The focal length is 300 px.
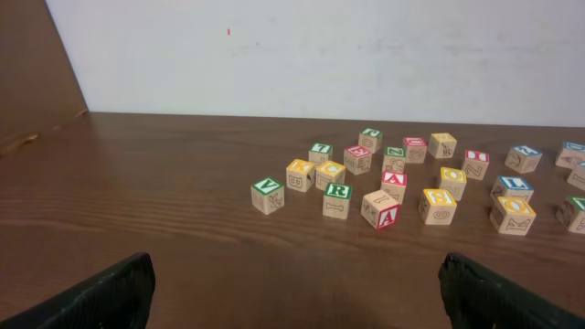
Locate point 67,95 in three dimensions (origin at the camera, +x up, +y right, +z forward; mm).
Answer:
(149, -492, 634)

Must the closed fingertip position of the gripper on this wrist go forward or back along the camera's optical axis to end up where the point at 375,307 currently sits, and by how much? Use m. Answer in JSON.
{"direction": "forward", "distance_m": 0.164}

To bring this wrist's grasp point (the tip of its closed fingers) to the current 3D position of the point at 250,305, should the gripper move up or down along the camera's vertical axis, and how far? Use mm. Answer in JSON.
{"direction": "down", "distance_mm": 91}

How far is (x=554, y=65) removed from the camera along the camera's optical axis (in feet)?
1.70

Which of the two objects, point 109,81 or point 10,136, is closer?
point 10,136

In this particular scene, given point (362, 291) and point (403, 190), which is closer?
point (362, 291)

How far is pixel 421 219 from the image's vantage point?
0.35 meters

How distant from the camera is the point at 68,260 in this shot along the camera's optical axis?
309 millimetres

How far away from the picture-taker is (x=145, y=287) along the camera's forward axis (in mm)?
91

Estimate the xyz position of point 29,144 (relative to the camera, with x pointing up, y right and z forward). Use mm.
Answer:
(36, -486, 538)

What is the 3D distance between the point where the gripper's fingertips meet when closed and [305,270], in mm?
211

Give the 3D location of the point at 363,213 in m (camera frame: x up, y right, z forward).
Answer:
(-0.058, 0.081, 0.353)

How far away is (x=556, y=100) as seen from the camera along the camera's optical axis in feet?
1.80

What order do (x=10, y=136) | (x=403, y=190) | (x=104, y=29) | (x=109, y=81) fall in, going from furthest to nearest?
1. (x=109, y=81)
2. (x=104, y=29)
3. (x=10, y=136)
4. (x=403, y=190)

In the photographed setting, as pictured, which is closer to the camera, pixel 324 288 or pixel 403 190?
pixel 324 288

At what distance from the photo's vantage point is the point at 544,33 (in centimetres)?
49.7

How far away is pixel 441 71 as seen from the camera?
0.55 m

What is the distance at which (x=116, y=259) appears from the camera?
0.31 metres

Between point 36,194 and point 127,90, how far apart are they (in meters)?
0.32

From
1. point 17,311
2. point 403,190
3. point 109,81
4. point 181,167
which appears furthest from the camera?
point 109,81

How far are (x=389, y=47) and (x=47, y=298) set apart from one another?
58.9 centimetres

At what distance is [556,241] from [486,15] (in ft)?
1.25

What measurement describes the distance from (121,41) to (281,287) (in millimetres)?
596

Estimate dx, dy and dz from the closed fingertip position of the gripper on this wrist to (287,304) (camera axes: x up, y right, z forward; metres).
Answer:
(-0.091, -0.006, 0.168)

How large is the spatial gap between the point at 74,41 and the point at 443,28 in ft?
2.38

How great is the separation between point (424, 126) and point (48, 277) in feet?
1.99

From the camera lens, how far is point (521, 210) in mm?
322
